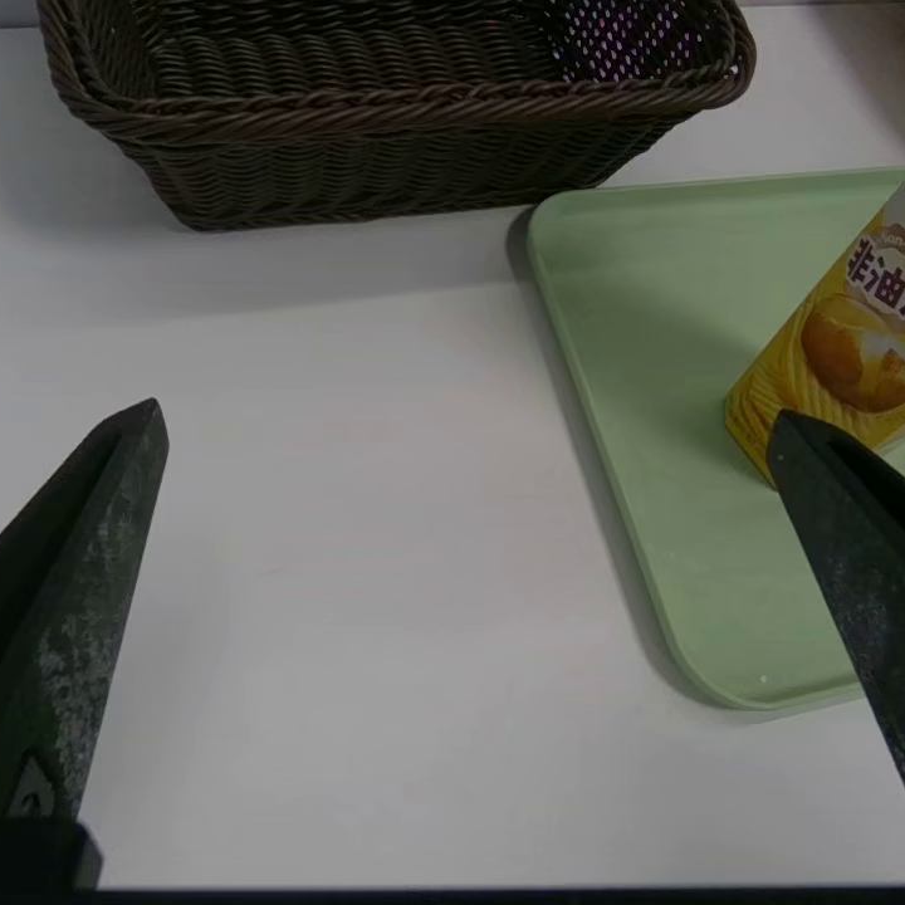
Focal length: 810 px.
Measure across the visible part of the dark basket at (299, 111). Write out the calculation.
Actual size: about 25.6 cm
Edge pixels: (76, 115), (691, 115)
Apparent size = 691 - 76 = 615 px
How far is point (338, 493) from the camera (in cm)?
34.3
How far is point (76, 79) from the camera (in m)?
0.297
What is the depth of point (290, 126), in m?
0.303
